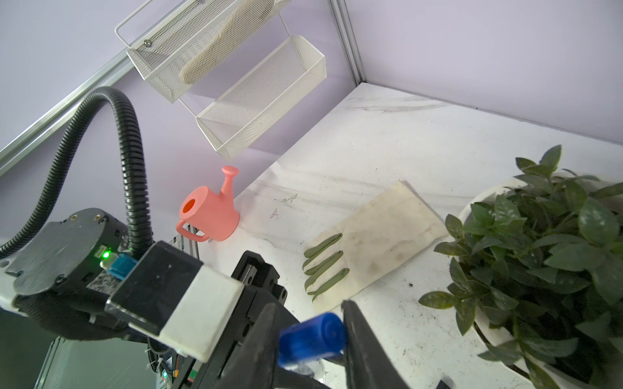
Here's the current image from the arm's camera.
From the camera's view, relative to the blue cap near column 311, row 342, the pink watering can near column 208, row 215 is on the left.
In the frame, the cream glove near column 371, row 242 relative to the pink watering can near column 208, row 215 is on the right.
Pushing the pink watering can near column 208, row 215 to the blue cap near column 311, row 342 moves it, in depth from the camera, closer
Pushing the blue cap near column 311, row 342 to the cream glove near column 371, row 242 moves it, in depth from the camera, farther
